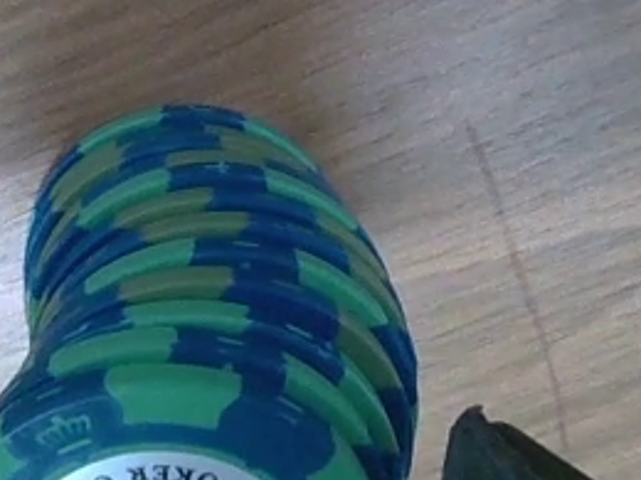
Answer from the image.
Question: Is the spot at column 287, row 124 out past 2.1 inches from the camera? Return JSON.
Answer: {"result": true}

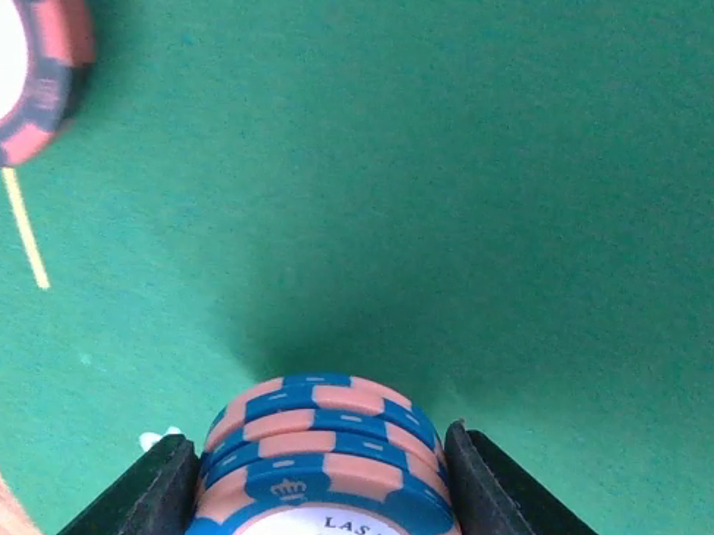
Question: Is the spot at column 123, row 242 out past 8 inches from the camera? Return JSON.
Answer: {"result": false}

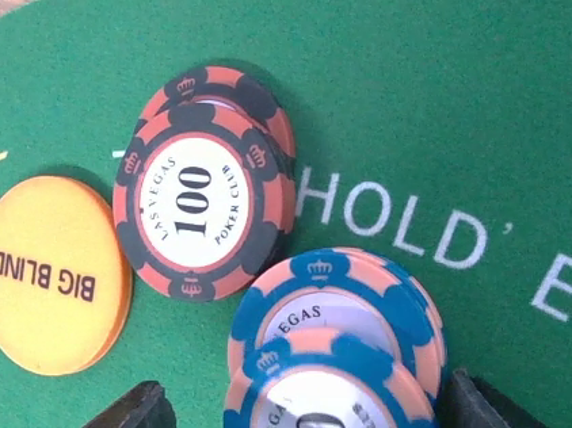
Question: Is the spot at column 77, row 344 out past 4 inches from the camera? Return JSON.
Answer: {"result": true}

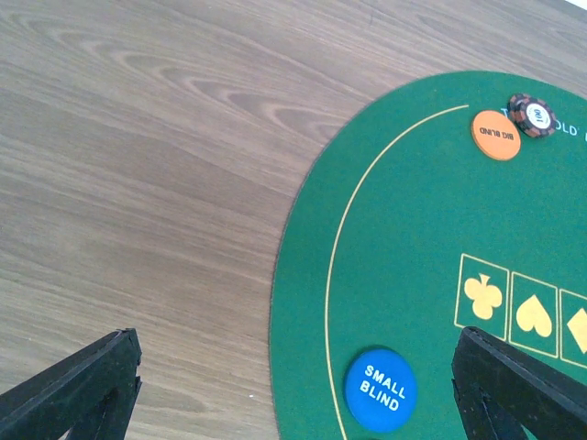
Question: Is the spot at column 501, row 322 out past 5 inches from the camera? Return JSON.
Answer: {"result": true}

